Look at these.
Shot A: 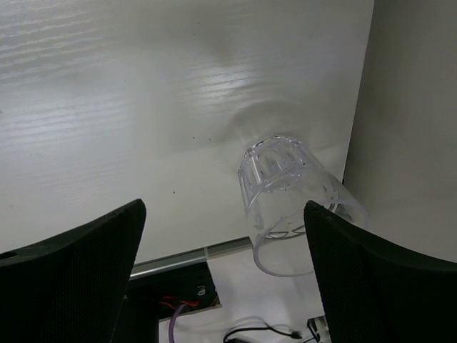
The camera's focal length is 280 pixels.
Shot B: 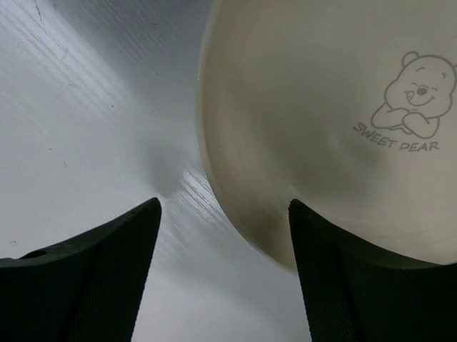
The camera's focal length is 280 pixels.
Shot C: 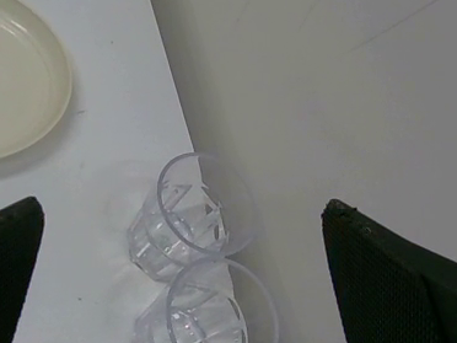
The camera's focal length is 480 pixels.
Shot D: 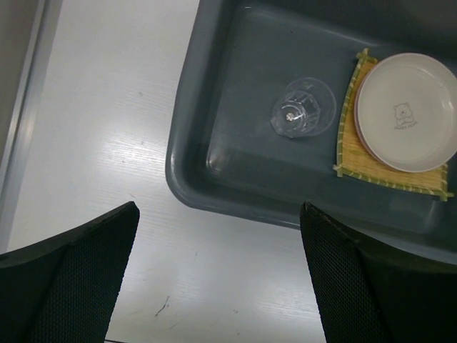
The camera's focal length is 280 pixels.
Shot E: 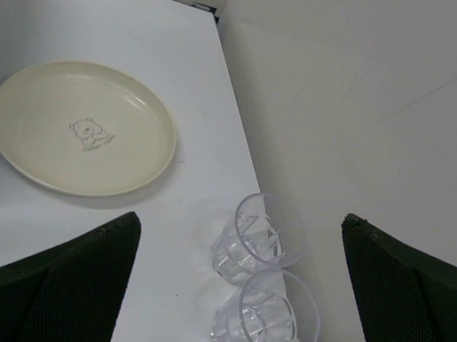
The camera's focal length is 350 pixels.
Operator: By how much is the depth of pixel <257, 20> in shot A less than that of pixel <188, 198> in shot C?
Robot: 0.276 m.
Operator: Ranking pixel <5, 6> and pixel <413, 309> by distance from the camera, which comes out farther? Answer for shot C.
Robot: Pixel <5, 6>.
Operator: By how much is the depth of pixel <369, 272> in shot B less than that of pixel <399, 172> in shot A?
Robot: 0.181 m.
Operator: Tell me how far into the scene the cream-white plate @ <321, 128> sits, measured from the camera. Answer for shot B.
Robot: ~0.139 m.
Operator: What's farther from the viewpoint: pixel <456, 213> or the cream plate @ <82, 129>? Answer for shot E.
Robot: The cream plate @ <82, 129>.
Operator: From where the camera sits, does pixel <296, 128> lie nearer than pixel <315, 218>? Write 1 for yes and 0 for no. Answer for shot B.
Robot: 0
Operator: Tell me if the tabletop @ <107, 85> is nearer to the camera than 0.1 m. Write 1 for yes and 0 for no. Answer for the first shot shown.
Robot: 0
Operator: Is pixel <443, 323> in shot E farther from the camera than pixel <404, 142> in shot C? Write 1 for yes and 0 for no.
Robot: 0
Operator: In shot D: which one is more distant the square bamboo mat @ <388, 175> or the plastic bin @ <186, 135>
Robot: The square bamboo mat.
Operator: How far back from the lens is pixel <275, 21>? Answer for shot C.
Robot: ~0.426 m.
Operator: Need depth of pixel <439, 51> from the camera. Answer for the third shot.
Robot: ~0.300 m.
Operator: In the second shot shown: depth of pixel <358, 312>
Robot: ~0.067 m.
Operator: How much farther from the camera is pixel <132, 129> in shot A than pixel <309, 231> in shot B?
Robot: 0.100 m.
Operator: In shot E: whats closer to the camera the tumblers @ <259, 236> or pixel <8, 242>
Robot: Pixel <8, 242>.
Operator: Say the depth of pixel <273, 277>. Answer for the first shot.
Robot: ~0.385 m.
